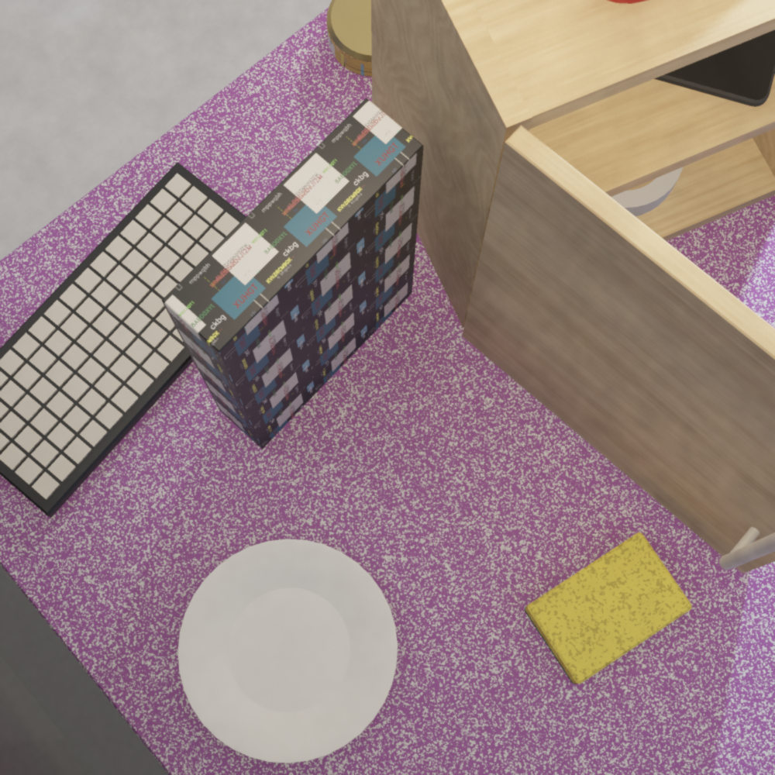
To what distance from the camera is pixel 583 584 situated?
98.1 centimetres

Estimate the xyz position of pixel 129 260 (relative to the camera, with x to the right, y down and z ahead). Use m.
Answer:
(-0.221, -0.109, 1.057)

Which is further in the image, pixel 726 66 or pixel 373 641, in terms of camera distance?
pixel 373 641

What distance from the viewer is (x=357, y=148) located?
0.788 meters

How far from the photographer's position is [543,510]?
40.23 inches

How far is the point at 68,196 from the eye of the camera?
75.39 inches

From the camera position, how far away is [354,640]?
3.242ft

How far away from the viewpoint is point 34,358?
103.4 centimetres

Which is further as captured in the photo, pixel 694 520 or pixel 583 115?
pixel 694 520

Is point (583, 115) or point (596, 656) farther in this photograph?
point (596, 656)

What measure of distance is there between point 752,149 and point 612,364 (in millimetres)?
351

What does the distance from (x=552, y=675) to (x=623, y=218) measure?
1.458ft

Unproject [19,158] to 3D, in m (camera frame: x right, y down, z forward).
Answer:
(-0.576, -0.359, 1.931)

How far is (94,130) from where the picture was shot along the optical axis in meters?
1.944

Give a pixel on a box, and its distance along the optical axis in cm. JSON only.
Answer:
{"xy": [305, 274], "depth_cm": 78.3}

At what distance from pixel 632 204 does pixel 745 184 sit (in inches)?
4.43

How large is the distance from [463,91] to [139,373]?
1.353 ft

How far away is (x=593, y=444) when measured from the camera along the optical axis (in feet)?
3.369

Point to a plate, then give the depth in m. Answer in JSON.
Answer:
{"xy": [287, 651], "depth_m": 0.987}
